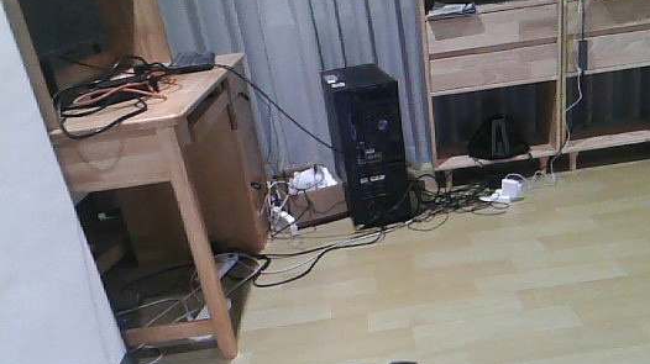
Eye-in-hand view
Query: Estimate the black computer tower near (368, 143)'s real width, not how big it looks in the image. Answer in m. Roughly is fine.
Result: ~0.27 m
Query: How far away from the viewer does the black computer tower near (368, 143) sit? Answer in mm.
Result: ~2430 mm
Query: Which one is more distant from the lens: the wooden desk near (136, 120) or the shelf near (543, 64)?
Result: The shelf
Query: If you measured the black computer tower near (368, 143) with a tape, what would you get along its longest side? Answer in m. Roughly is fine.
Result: ~0.70 m
